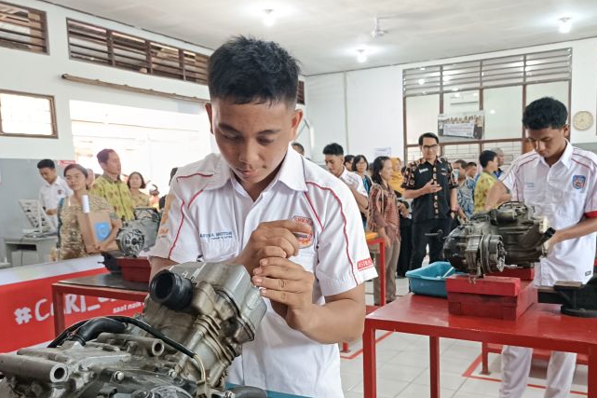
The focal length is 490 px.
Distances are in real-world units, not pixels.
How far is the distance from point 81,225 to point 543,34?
27.1 feet

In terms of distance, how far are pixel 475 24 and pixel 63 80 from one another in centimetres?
632

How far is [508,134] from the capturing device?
9.59 metres

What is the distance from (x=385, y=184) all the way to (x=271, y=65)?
447cm

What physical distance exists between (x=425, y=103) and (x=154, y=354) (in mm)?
10387

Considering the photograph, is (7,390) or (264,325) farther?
(264,325)

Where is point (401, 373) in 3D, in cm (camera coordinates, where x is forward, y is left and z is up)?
(337, -73, -123)

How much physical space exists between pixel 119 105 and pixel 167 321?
7.41 m

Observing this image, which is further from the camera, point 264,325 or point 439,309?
point 439,309

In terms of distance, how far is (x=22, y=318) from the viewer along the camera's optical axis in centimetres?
350

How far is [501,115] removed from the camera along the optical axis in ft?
31.7

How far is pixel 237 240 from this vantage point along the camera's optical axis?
1.17 meters

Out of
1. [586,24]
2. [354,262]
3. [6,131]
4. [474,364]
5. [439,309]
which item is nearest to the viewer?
[354,262]

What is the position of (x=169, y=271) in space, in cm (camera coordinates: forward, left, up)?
(75, 19, -11)

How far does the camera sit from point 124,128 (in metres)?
8.63

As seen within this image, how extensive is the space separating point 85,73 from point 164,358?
7.24 metres

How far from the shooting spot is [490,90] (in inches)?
385

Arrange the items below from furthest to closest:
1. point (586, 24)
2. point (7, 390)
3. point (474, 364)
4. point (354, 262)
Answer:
point (586, 24), point (474, 364), point (354, 262), point (7, 390)

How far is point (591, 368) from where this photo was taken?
1.51 metres

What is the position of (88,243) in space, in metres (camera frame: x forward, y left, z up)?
(4.12, 1.72, -0.37)

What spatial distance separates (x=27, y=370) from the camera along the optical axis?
1.94 feet

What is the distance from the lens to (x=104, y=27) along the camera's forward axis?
293 inches

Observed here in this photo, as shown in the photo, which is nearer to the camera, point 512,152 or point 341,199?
point 341,199
